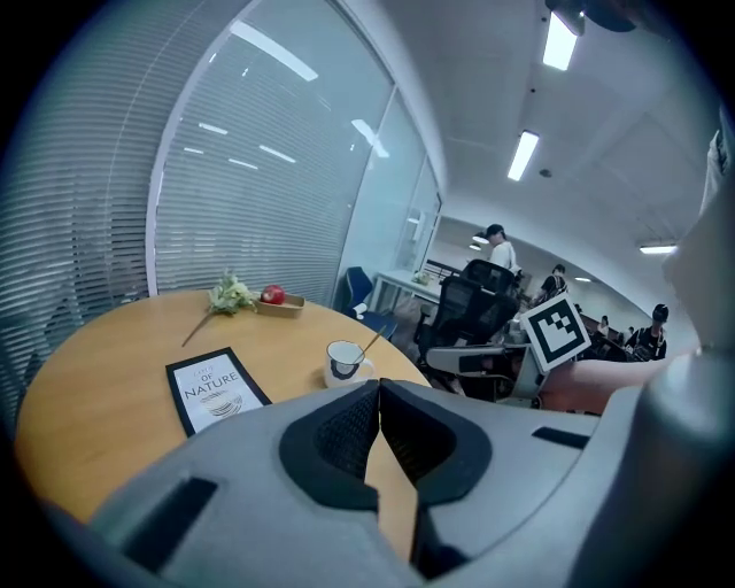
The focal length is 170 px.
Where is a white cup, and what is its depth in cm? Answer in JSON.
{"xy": [346, 364], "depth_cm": 30.4}
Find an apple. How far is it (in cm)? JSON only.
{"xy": [271, 294], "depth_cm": 54.5}
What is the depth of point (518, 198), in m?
2.723
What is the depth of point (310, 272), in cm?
107.8
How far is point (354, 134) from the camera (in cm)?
85.8
